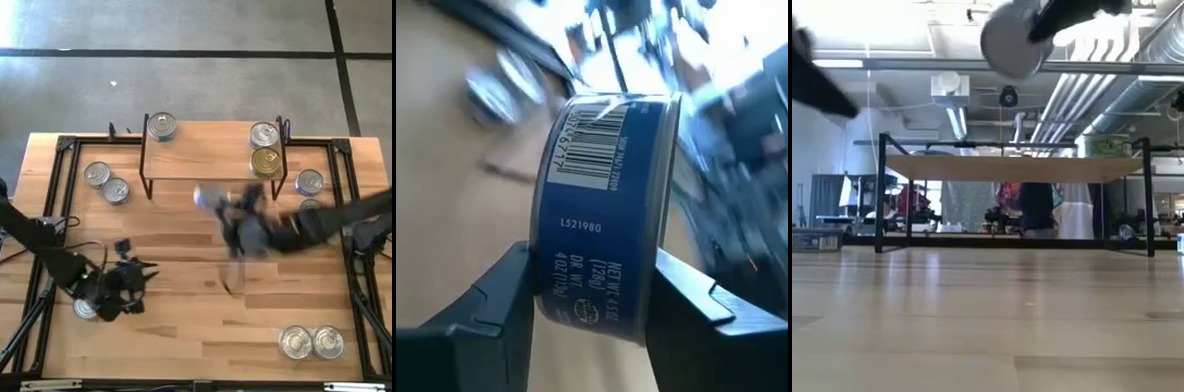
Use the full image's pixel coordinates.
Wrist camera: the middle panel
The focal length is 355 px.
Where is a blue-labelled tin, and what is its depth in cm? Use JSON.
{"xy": [608, 207], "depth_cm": 8.4}
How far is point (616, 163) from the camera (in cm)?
8.6
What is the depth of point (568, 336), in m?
0.43
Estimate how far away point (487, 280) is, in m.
0.08
